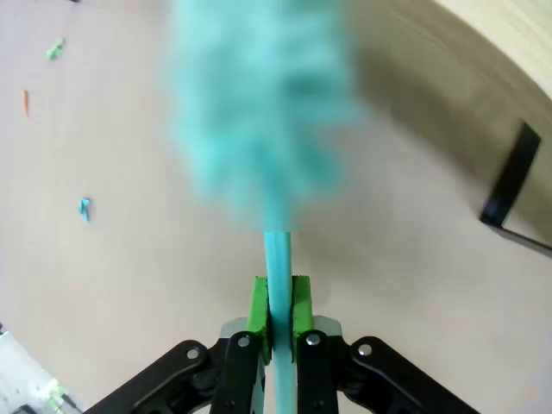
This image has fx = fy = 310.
Question: please estimate depth for the point at [434, 109]
(in cm)
Answer: 18.4 cm

Question: Of the two, the point at [135, 133] and the point at [277, 34], which is closest to the camera?
Answer: The point at [277, 34]

Question: How long would a straight line from the point at [346, 161] to the point at [241, 85] be in cm?
Answer: 12.0 cm

